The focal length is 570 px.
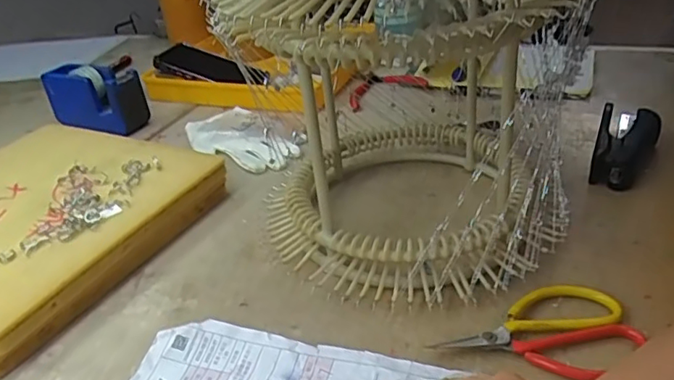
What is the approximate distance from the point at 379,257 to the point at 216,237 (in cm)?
16.5

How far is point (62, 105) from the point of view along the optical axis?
2.394 ft

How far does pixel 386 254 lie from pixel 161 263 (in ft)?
0.645

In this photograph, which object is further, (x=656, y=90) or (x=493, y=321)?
(x=656, y=90)

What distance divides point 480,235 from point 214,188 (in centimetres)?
25.6

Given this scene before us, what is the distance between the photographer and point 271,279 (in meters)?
0.438

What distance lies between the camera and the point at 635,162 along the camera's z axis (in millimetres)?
519

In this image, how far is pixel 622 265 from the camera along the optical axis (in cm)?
42.0

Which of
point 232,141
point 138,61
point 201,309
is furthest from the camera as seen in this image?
point 138,61

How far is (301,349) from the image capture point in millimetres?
375

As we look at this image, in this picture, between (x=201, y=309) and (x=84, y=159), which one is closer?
(x=201, y=309)

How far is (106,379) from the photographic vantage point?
0.377 metres

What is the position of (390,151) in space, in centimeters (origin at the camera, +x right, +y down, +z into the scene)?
(5.4, -3.8, 57.5)

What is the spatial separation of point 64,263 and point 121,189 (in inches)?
3.96

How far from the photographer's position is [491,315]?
1.284 feet

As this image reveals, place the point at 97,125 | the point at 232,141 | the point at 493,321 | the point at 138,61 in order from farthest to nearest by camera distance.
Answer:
the point at 138,61, the point at 97,125, the point at 232,141, the point at 493,321

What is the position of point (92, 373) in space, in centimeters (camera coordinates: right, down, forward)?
(-16.4, 12.3, 38.3)

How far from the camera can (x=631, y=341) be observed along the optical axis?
1.167 feet

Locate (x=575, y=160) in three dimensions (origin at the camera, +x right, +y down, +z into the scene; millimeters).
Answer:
(225, -28, 540)

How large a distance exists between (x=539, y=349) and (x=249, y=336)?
187 mm

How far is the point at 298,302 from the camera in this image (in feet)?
1.363

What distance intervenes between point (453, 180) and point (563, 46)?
158mm

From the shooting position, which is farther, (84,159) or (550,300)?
(84,159)
